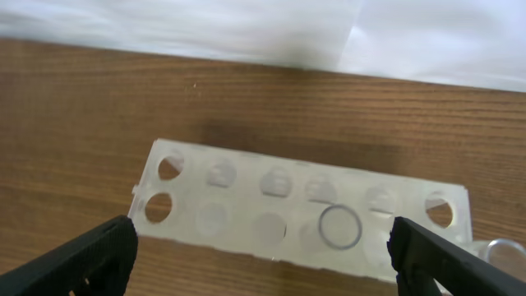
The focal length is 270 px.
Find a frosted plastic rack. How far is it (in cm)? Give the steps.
Position in the image: (247, 201)
Opposite edges: (134, 188), (471, 240)
Span in the image = sqrt((471 - 134)^2 + (240 - 188)^2) = 341 px
True span: about 18.4 cm
Depth = focal length * true span / span in the image = 270 * 18.4 / 341 = 14.6 cm
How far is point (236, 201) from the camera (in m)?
0.15
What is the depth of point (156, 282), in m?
0.22
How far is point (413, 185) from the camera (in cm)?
15.0
